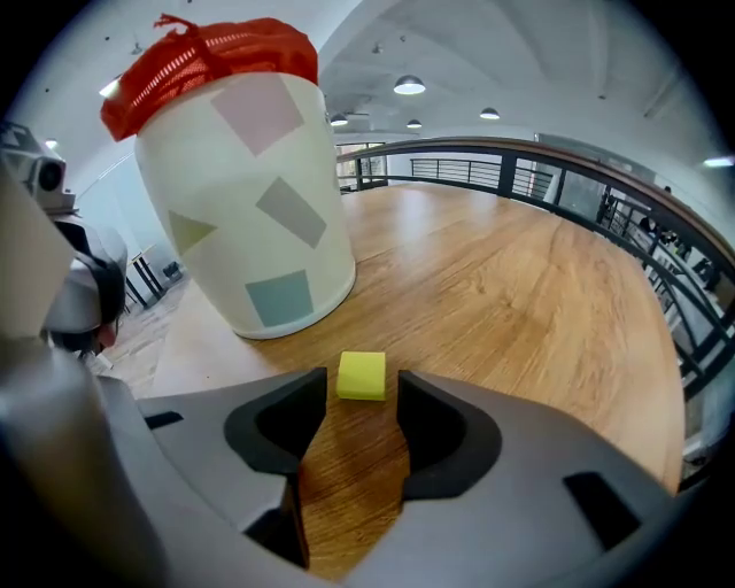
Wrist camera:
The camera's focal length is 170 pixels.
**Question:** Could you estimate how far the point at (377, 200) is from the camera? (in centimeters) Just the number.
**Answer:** 54.9

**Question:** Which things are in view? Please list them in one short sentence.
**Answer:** In view are a wooden table, a yellow block, a white container with coloured patches, a red mesh item on top of it, a railing, ceiling lamps and the gripper's fingers.

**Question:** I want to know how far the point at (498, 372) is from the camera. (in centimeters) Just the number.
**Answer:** 10.1

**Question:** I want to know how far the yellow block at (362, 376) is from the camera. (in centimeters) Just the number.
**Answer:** 11.6

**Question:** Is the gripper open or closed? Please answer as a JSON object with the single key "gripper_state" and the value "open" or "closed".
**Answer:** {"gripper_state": "open"}

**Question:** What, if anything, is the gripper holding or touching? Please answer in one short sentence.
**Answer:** The gripper does not appear to be holding anything, although a small yellow block lies between its fingertips.

